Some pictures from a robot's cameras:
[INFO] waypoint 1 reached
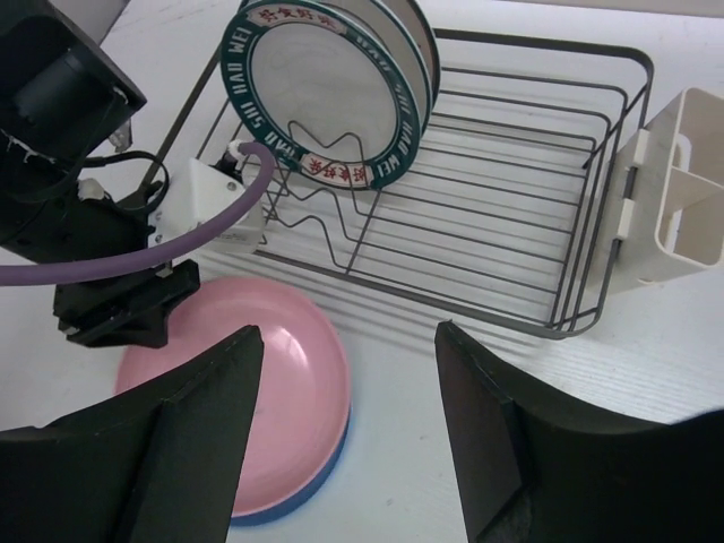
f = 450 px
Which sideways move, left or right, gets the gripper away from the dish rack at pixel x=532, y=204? left
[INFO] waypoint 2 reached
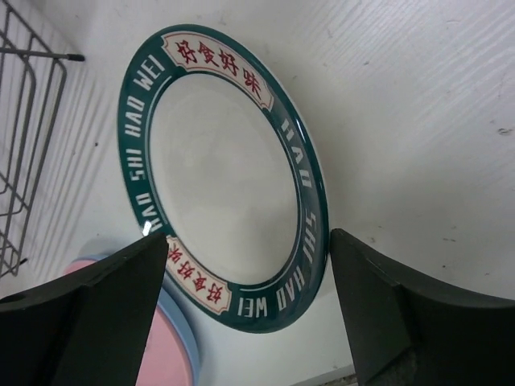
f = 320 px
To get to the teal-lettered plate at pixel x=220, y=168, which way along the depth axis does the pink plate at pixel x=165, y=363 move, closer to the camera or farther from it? closer
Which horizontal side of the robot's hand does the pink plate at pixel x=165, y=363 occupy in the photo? left
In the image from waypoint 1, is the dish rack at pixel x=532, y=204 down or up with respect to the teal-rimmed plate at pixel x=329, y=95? down
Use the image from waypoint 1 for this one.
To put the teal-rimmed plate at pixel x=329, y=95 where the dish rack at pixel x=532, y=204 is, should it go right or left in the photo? right
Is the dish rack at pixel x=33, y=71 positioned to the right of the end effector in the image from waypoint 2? no
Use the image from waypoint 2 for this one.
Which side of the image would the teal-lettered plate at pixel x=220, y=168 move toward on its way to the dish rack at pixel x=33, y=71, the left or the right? left
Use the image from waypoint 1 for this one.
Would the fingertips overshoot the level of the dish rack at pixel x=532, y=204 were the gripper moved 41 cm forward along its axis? yes
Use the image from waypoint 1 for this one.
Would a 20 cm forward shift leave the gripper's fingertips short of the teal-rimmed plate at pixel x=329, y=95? yes
